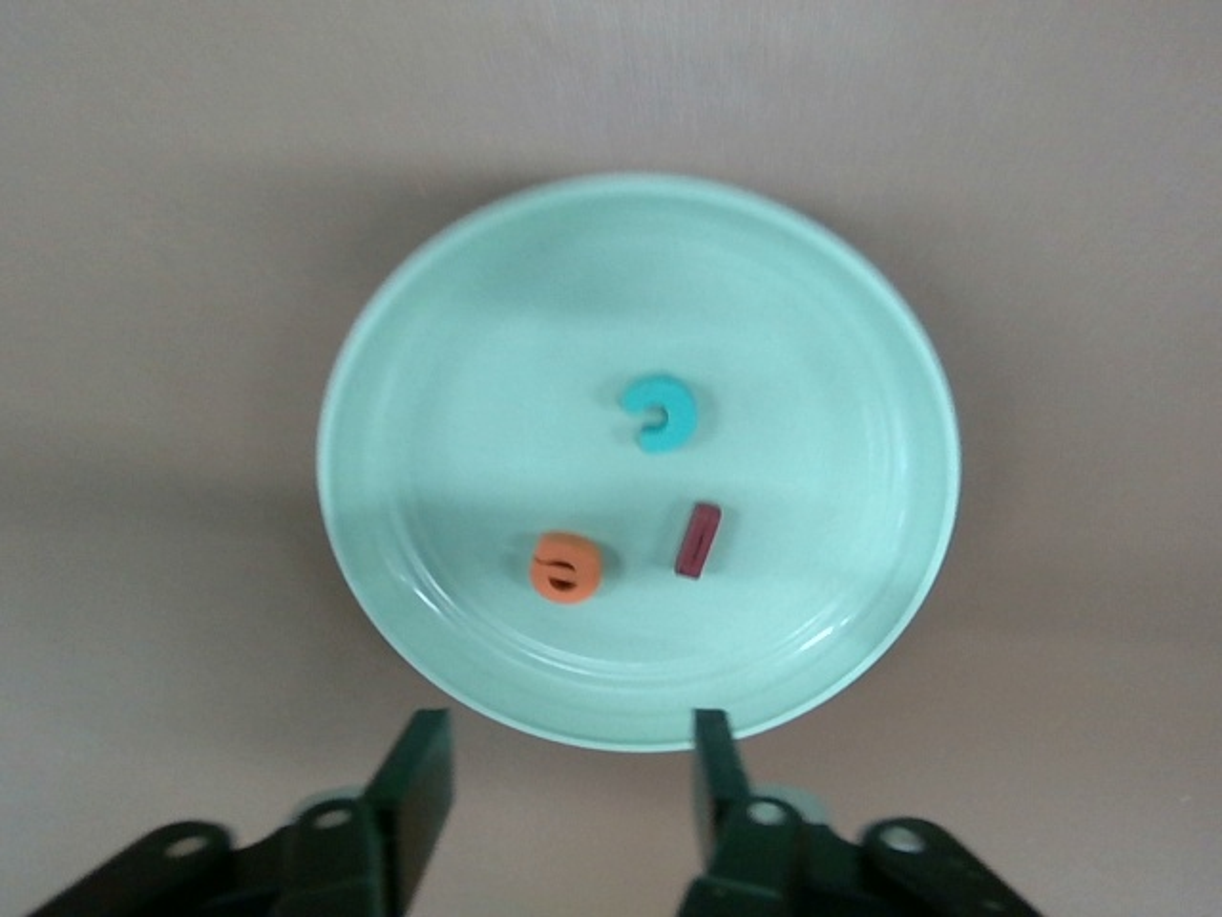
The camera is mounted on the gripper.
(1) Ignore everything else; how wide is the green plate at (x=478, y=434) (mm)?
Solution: It measures about 195 millimetres.
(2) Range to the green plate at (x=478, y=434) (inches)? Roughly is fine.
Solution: 10 inches from the camera.
